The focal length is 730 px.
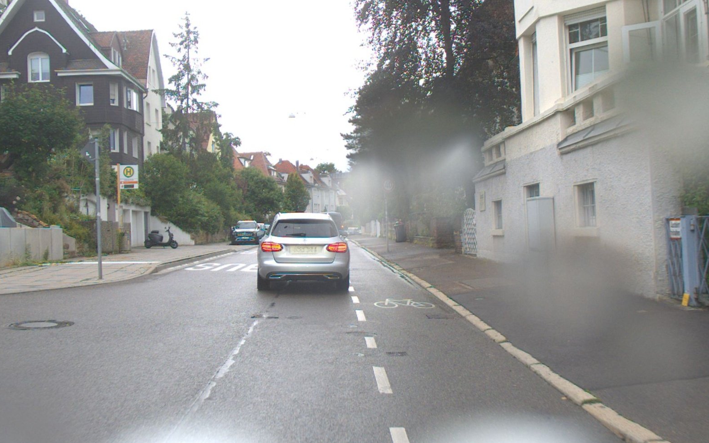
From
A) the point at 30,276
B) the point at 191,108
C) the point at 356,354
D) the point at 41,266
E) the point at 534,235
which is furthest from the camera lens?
the point at 191,108

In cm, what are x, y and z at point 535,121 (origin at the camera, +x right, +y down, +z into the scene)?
(364, -191, 1476)

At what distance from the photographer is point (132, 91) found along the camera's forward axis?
52248mm

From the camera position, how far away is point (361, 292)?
1364 cm

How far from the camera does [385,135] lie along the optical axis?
23734 mm

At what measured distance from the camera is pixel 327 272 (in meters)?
13.0

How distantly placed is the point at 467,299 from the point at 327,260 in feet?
8.79

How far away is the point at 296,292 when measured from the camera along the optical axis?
13529 mm

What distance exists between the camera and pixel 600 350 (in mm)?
7351

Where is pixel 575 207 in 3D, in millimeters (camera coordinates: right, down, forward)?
(3864, -235, 12891)

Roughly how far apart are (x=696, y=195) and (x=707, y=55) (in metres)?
3.36

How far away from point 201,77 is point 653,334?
171 feet

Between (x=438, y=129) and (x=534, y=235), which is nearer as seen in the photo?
(x=534, y=235)

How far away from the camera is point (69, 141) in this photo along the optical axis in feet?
90.9

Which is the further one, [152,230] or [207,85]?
[207,85]

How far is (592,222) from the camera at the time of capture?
40.9 ft

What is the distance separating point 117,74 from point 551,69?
40.5 meters

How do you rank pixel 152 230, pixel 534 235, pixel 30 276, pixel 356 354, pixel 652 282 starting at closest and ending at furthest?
1. pixel 356 354
2. pixel 652 282
3. pixel 534 235
4. pixel 30 276
5. pixel 152 230

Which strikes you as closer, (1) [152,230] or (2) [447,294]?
(2) [447,294]

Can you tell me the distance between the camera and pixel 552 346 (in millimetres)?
7746

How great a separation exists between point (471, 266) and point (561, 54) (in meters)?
5.70

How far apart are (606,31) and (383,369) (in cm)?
944

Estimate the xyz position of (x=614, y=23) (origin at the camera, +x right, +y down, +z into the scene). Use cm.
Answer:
(481, -350, 1356)
